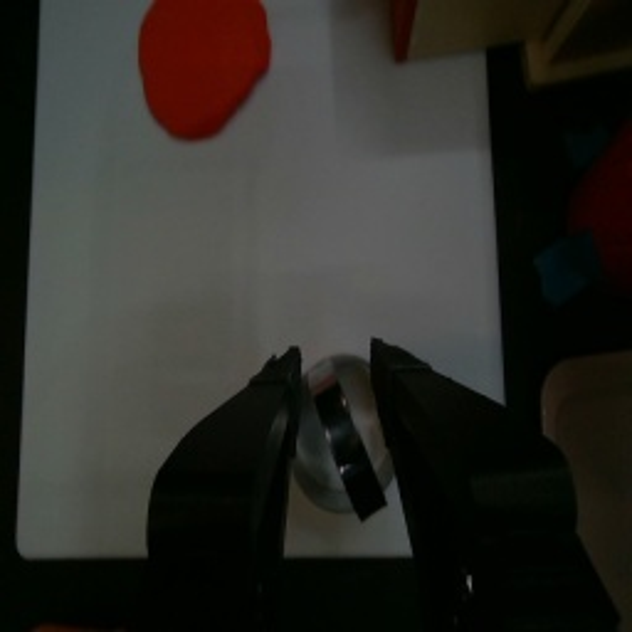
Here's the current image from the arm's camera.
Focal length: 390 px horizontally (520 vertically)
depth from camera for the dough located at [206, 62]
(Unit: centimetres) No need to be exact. roughly 23 cm
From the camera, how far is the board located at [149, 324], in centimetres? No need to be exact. roughly 23 cm
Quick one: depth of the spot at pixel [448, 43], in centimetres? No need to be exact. roughly 22 cm
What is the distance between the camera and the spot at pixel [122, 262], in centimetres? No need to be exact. roughly 23 cm
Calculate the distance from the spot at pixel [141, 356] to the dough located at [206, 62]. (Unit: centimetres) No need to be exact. roughly 14 cm
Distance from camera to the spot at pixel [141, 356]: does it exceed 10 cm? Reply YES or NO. YES
